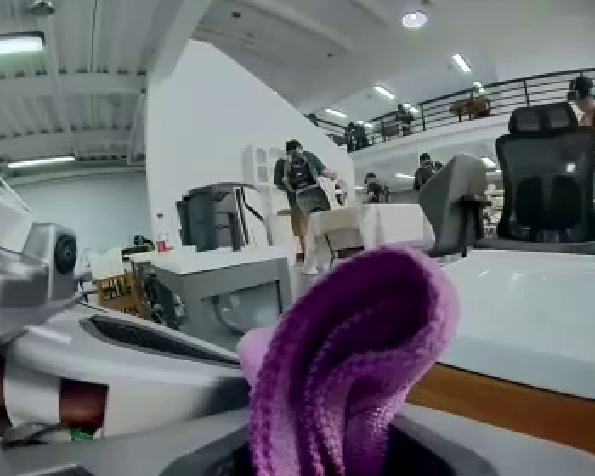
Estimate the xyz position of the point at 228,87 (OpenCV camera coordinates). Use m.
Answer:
(-1.059, -2.253, 3.643)

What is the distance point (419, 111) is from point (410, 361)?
687.6 centimetres

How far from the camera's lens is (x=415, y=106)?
545.7 cm

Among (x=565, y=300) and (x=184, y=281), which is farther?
(x=184, y=281)

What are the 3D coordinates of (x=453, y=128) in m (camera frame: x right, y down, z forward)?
(3.163, -2.405, 4.665)

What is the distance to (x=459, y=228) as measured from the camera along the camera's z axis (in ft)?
3.218

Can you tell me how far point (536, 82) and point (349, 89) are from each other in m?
4.135

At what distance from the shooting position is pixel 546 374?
3.66 inches

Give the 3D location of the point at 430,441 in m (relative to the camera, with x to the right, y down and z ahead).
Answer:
(0.038, 0.060, 0.055)

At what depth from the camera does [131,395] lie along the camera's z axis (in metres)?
0.068

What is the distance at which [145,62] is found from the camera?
246.4cm

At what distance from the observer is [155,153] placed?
2.722 meters

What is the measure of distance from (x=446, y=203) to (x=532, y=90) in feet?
17.469

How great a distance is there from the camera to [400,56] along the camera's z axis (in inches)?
189.21

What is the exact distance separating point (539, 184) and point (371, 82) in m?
5.859

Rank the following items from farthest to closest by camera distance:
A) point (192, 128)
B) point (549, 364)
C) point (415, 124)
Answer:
point (415, 124)
point (192, 128)
point (549, 364)

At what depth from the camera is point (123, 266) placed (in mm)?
1762

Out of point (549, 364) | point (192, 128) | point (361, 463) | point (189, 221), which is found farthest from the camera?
point (192, 128)

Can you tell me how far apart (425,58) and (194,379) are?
6.535 m

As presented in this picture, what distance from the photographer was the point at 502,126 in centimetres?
389.0

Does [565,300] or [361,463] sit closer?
[361,463]

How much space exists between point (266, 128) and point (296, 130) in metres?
0.736

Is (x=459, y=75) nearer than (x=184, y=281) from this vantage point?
No
